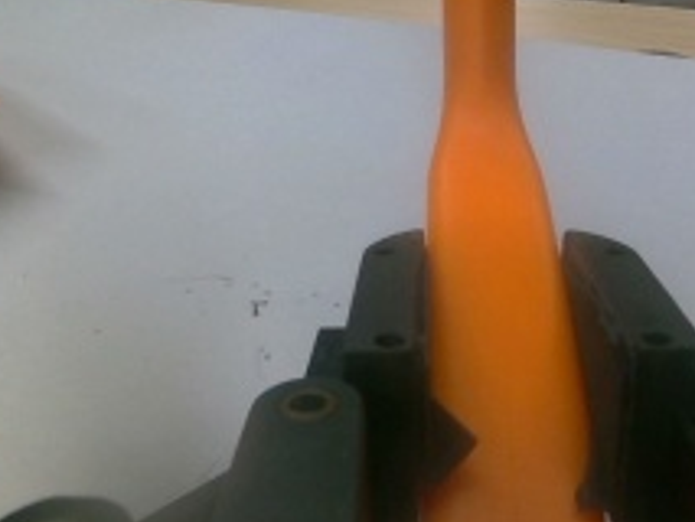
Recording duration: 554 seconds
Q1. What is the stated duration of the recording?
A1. The stated duration of the recording is 554 seconds.

Q2. Depth reading at the spot at pixel (354, 468) (centimetres)? Just the number.
A2. 6.3

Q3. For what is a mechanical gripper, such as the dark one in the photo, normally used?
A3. Grasping and holding objects.

Q4. Depth reading at the spot at pixel (112, 135) (centimetres)? Just the number.
A4. 37.9

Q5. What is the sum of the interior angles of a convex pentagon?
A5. The interior angles of a convex pentagon sum to 540 degrees.

Q6. Work out how far the orange handle at (494, 285) is from the camera's viewpoint. I need it in centimetres. Just the number.
A6. 10.5

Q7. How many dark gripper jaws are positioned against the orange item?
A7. There are two dark gripper jaws.

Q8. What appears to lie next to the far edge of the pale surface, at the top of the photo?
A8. A light, wood-coloured strip lies next to the far edge of the pale surface.

Q9. Seen from the camera, which is farther off, the spot at pixel (575, 171) or the spot at pixel (122, 481)?
A9. spot at pixel (575, 171)

